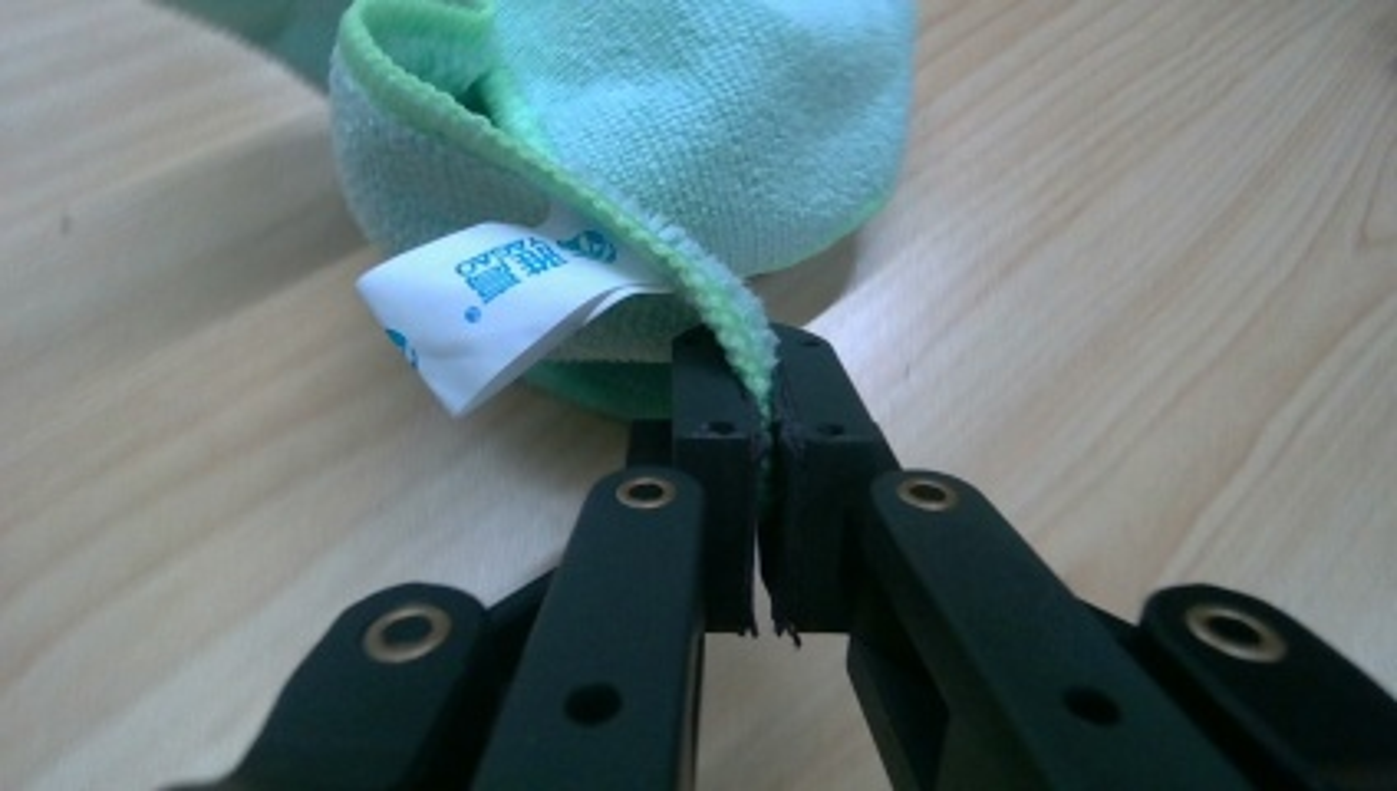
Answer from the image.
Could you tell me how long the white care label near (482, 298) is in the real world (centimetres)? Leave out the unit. 3.3
